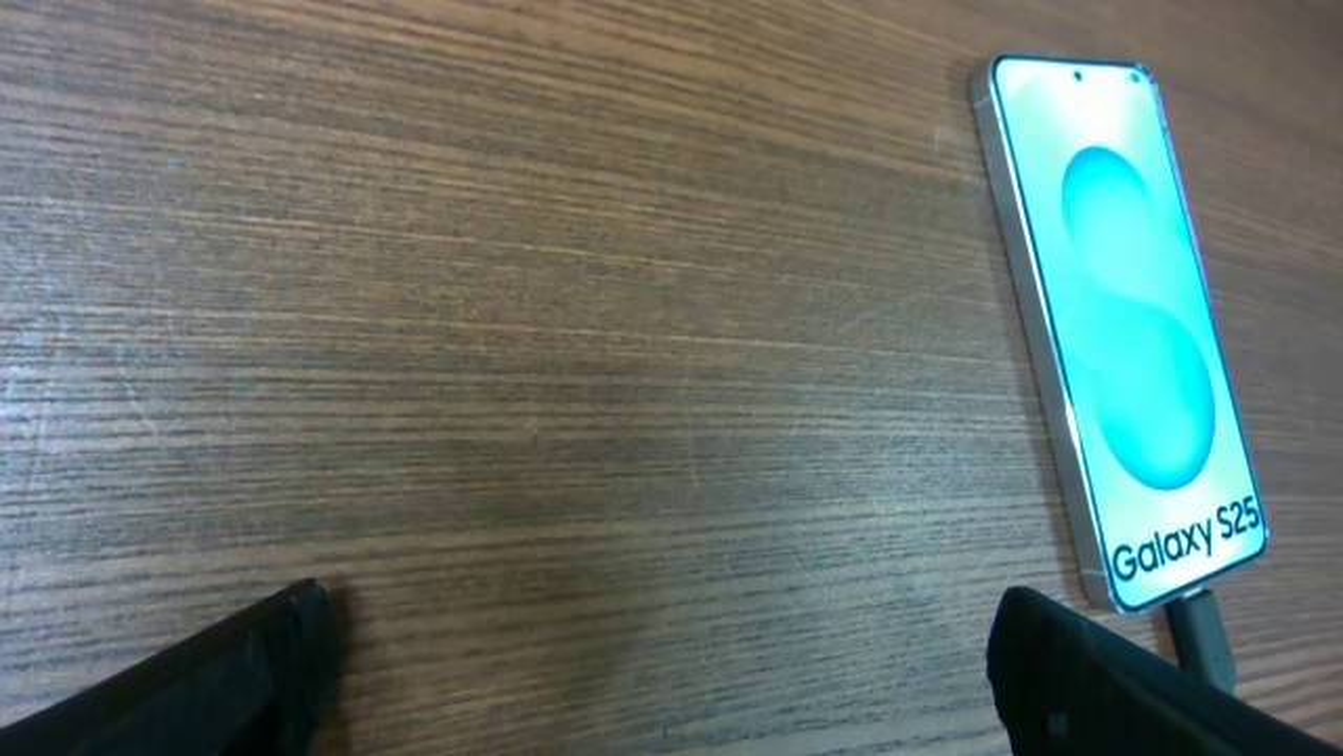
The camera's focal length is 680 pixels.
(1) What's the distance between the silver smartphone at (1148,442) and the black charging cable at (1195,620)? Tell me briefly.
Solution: My estimate is 4.8 centimetres.
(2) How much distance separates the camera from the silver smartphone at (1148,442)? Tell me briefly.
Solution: Approximately 17.6 centimetres.
